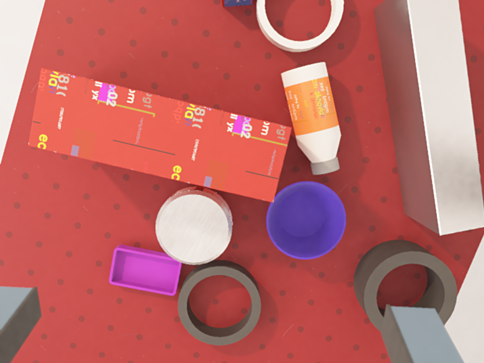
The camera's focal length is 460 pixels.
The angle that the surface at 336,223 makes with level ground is 68°.
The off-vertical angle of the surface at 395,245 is 0°.
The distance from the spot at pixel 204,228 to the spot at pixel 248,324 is 5in.
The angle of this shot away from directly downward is 8°.
